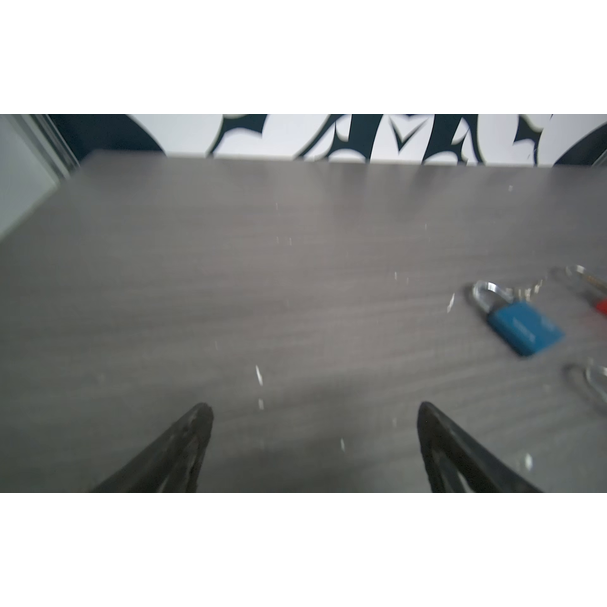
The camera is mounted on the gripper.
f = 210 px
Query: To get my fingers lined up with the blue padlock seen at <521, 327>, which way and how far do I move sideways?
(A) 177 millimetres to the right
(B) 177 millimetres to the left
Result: A
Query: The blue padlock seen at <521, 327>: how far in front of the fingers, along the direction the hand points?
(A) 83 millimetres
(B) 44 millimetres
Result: A
